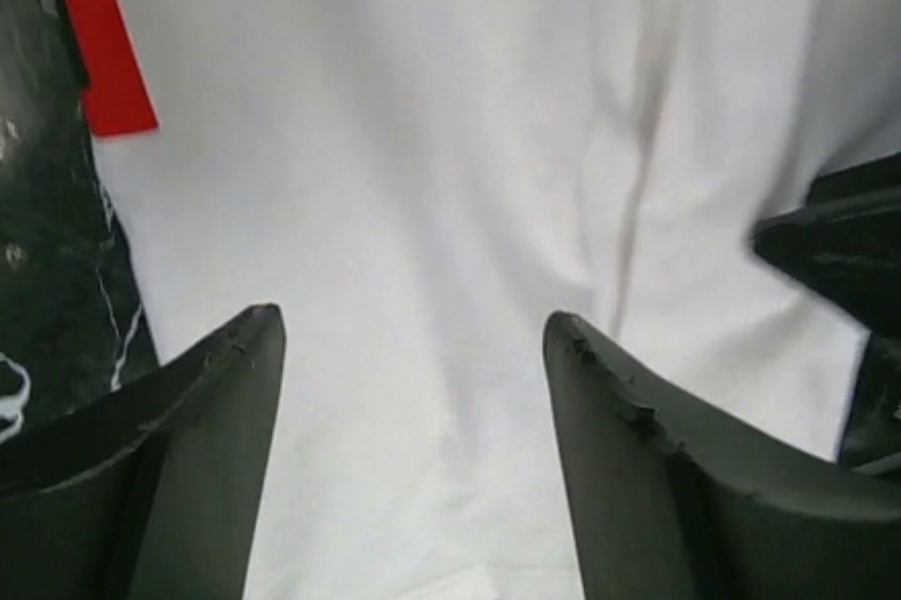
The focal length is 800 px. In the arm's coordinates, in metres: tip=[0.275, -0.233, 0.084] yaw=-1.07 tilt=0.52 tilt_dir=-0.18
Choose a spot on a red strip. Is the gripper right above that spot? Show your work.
Red strip: pixel (117, 101)
Going straight down, the gripper lands at: (330, 198)
Gap right in the image ≈ -0.047 m
Gap up in the image ≈ 0.029 m
Image right, in the arm's axes = (cos(yaw), sin(yaw)) = (cos(-1.07), sin(-1.07)) = (0.480, -0.877)
Image up, in the arm's axes = (-sin(yaw), cos(yaw)) = (0.877, 0.480)
Move = gap right × image right + gap up × image up = -0.047 × (0.480, -0.877) + 0.029 × (0.877, 0.480) = (0.003, 0.055) m
Target = tip + move = (0.275, -0.233) + (0.003, 0.055) = (0.278, -0.178) m
Distance to move = √(0.003² + 0.055²) = 0.055 m
Lined up (within 0.02 m)? 0.055 ≥ 0.02, so no
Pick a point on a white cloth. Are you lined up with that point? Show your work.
White cloth: pixel (504, 13)
Going straight down, the gripper lands at: (330, 198)
Gap right in the image ≈ 0.041 m
Gap up in the image ≈ 0.045 m
Image right, in the arm's axes = (cos(yaw), sin(yaw)) = (cos(-1.07), sin(-1.07)) = (0.480, -0.877)
Image up, in the arm's axes = (-sin(yaw), cos(yaw)) = (0.877, 0.480)
Move = gap right × image right + gap up × image up = 0.041 × (0.480, -0.877) + 0.045 × (0.877, 0.480) = (0.059, -0.014) m
Target = tip + move = (0.275, -0.233) + (0.059, -0.014) = (0.334, -0.247) m
Distance to move = √(0.059² + (-0.014)²) = 0.061 m
Lined up (within 0.02 m)? 0.061 ≥ 0.02, so no
